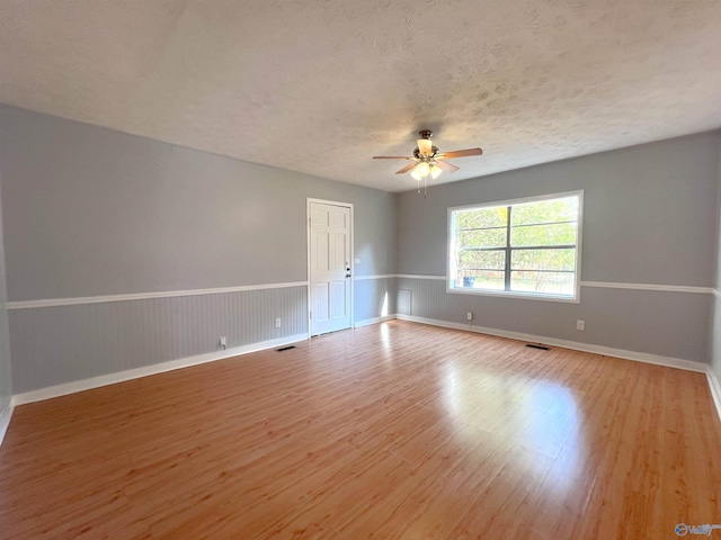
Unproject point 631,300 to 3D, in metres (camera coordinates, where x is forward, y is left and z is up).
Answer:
(3.95, -3.44, -0.39)

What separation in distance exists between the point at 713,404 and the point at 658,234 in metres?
1.95

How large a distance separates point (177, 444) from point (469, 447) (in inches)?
81.5

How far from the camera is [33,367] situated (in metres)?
2.85

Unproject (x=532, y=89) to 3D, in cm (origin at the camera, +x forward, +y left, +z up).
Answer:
(246, -136, 143)

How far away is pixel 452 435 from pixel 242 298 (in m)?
3.17

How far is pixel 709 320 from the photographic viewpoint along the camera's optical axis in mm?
3486

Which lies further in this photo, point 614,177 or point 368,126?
point 614,177

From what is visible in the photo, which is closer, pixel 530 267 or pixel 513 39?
pixel 513 39

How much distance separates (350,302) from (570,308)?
344 centimetres

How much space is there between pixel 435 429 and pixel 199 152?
399 cm

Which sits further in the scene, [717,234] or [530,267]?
[530,267]

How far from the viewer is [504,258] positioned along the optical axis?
5094 mm

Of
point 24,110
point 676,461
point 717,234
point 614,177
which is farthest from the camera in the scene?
point 614,177

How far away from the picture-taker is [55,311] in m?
2.97

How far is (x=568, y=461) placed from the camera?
2.02 m

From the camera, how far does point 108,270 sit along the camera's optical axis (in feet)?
10.7

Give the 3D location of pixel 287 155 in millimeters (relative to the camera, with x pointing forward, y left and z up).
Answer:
(4043, 945, 1487)

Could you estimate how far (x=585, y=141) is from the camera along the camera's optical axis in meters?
3.63

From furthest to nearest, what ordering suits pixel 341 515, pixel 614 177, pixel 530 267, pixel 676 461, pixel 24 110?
pixel 530 267, pixel 614 177, pixel 24 110, pixel 676 461, pixel 341 515

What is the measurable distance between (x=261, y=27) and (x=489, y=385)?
138 inches

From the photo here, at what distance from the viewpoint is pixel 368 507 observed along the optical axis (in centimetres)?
166

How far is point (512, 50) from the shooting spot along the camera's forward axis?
198 cm
